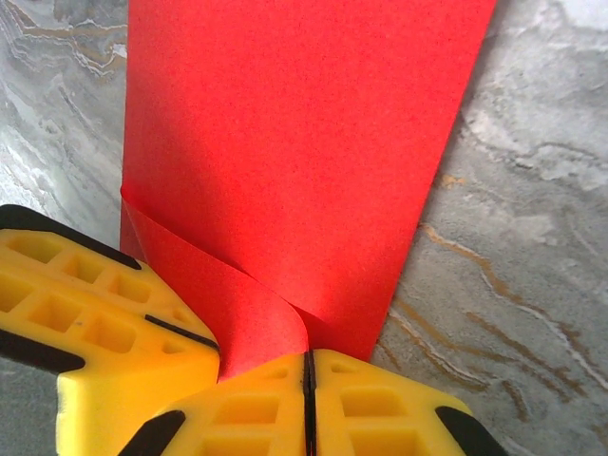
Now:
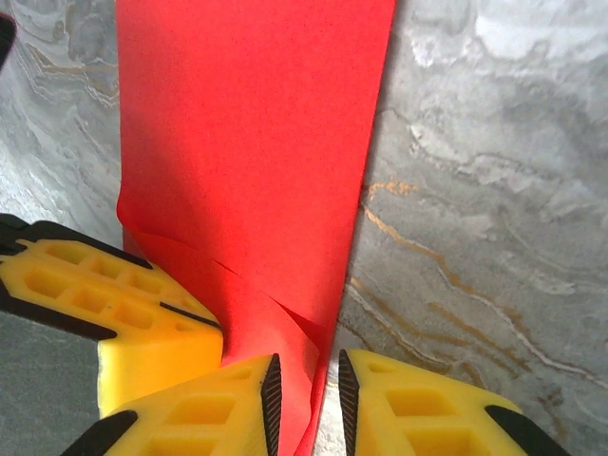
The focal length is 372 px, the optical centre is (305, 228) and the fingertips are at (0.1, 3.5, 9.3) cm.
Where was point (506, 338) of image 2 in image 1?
[559, 357]
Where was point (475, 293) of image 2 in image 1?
[525, 304]
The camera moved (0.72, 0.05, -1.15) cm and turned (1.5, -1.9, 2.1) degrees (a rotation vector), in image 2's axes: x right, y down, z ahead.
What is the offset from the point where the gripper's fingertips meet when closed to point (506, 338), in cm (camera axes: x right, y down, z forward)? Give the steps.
Match in image 1: (559, 357)
Lens distortion: small
Without the rotation = (559, 357) rotated by (-1.5, 1.9, -2.1) degrees = (585, 361)
Parallax in x = 585 - 506 = 79 px
Pixels from centre = 585 - 305 = 280 px
Depth = (focal length × move right - pixels from centre × move ahead) / parallax = (372 × 0.72 - 280 × (-1.15)) / 79 = (267.84 - (-322)) / 79 = 589.84 / 79 = 7.5 cm
Right of the camera = (x - centre x) × depth / focal length = (506 - 305) × 7.5 / 372 = 4.1 cm
Down from the camera = (y - centre y) × depth / focal length = (338 - 228) × 7.5 / 372 = 2.2 cm
From the fingertips = (right, down, depth) - fingertips = (4.1, 2.2, 7.5) - (0.1, 3.5, 9.3) = (4.0, -1.3, -1.8) cm
Would closing now pinch that exact spot? no
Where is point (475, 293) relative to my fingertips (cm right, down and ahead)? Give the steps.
Match in image 1: (525, 304)
Lens distortion: small
Without the rotation = (525, 304) rotated by (-1.5, 1.9, -2.1) degrees = (546, 307)
Parallax in x = 546 - 475 = 71 px
Pixels from centre = 546 - 305 = 241 px
Depth = (focal length × move right - pixels from centre × move ahead) / parallax = (372 × 0.72 - 241 × (-1.15)) / 71 = (267.84 - (-277.15)) / 71 = 544.99 / 71 = 7.7 cm
Right of the camera = (x - centre x) × depth / focal length = (475 - 305) × 7.7 / 372 = 3.5 cm
Down from the camera = (y - centre y) × depth / focal length = (293 - 228) × 7.7 / 372 = 1.3 cm
From the fingertips = (right, down, depth) - fingertips = (3.5, 1.3, 7.7) - (0.1, 3.5, 9.3) = (3.4, -2.2, -1.6) cm
Would closing now pinch that exact spot? no
